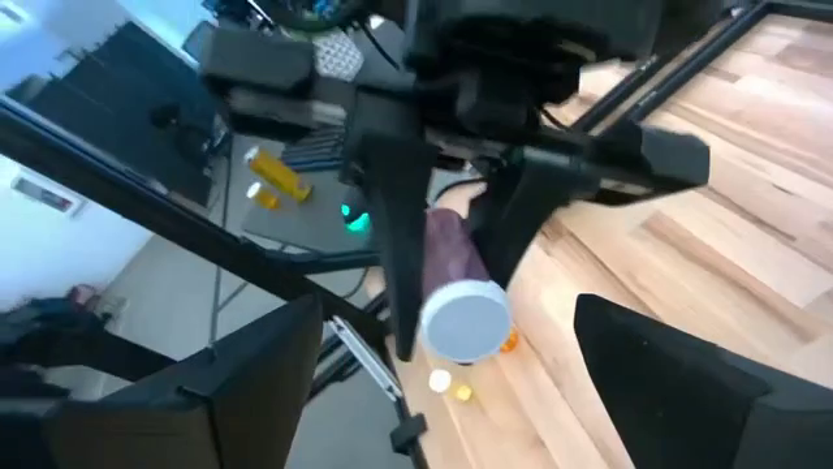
| distance from fingertips to the white cap seen at column 466, row 322 | 2 cm |
